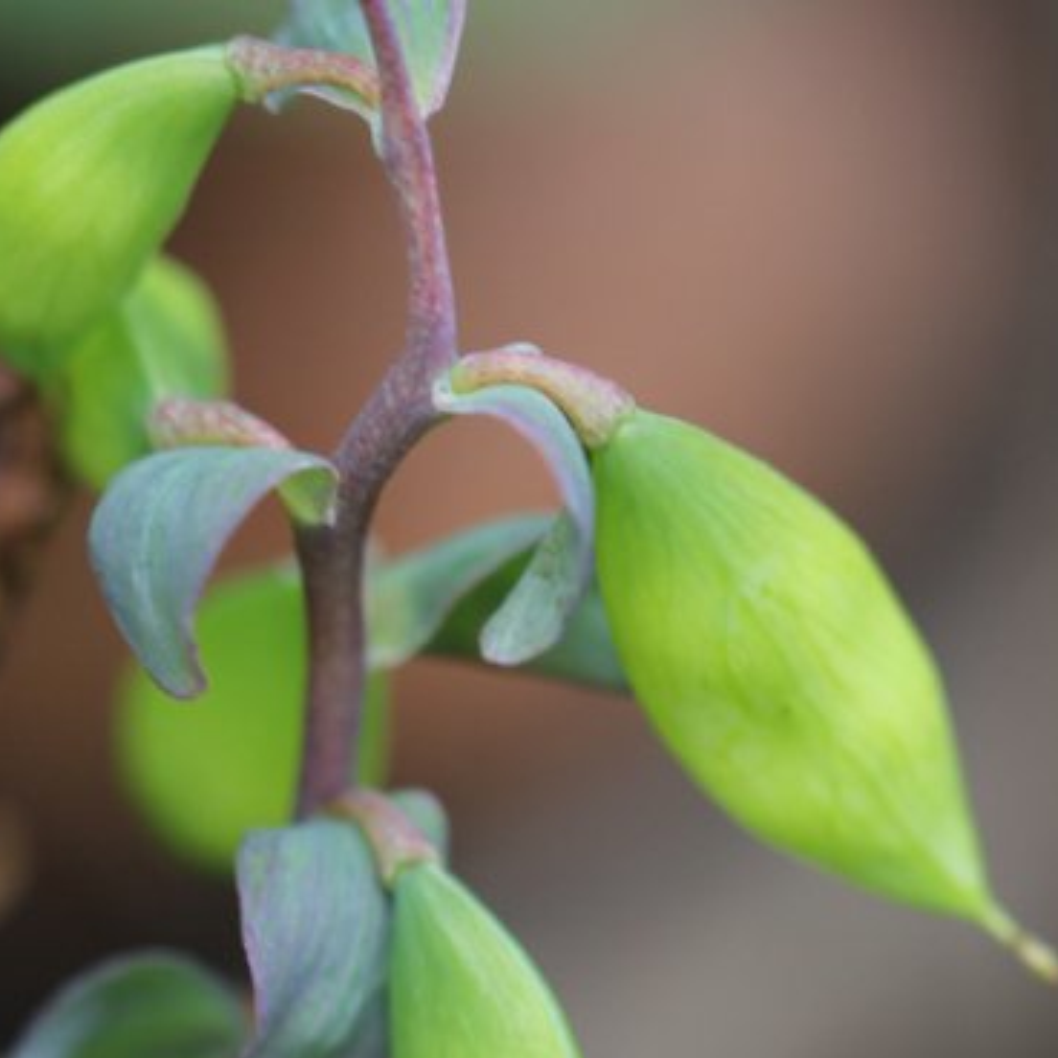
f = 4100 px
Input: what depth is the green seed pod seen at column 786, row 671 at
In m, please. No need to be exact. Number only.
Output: 0.12
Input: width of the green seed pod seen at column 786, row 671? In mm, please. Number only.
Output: 8
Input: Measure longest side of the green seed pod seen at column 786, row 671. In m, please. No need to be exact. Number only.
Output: 0.02
